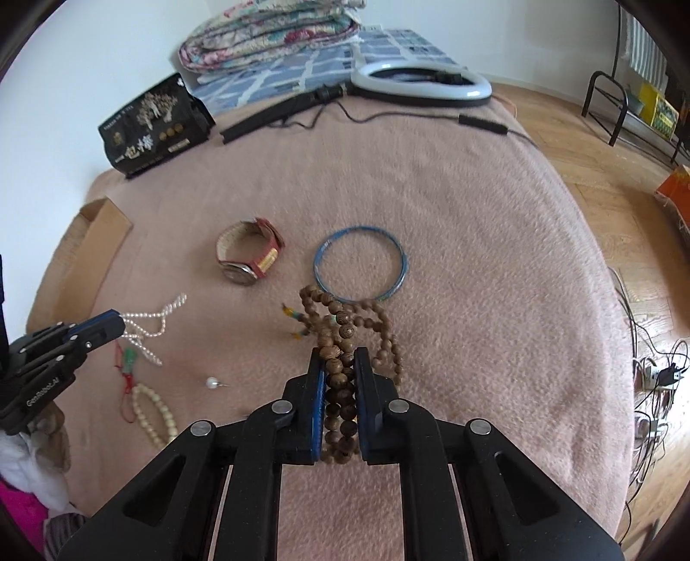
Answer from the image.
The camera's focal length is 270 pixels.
[request] Say the depth of the spot at (537,340). I need it in cm.
[reply] 14.6 centimeters.
[request] How far is the spot at (413,149) located from the spot at (136,185) (cm)?
[reply] 49.1 centimeters.
[request] Checking: how far is the spot at (322,186) from my camera right now (cm)?
[reply] 24.9 centimeters.
[request] the spot at (227,223) further from lens than the spot at (520,411)
Answer yes or no.
[reply] Yes.
[request] Which is the more distant of the spot at (136,185) and the spot at (447,252)?
[reply] The spot at (136,185).
[request] How far into the scene is the spot at (413,149), counting from the camera (cm)?
[reply] 25.8 centimeters.
[request] Can you measure the spot at (537,340) to the spot at (322,186) (cm)?
[reply] 23.2 centimeters.
[request] Straight-line distance, the spot at (227,223) to the spot at (520,411) (cm)?
[reply] 30.2 centimeters.
